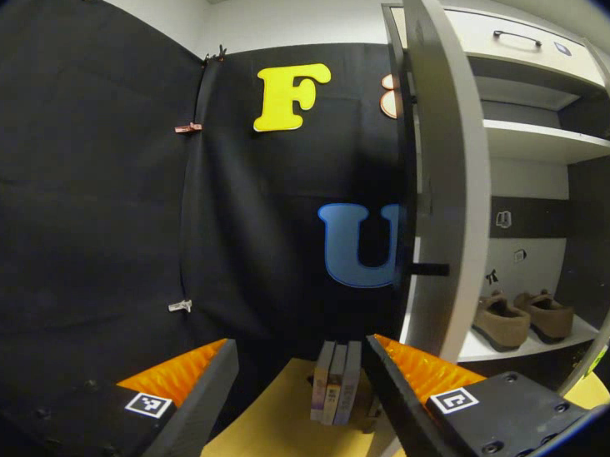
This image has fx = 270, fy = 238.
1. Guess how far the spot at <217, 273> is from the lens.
96.4 cm
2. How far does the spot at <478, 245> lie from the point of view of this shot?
13.5 cm
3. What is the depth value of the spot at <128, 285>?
64.1 cm
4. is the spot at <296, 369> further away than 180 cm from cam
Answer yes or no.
No
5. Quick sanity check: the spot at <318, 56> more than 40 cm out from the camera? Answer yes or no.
Yes
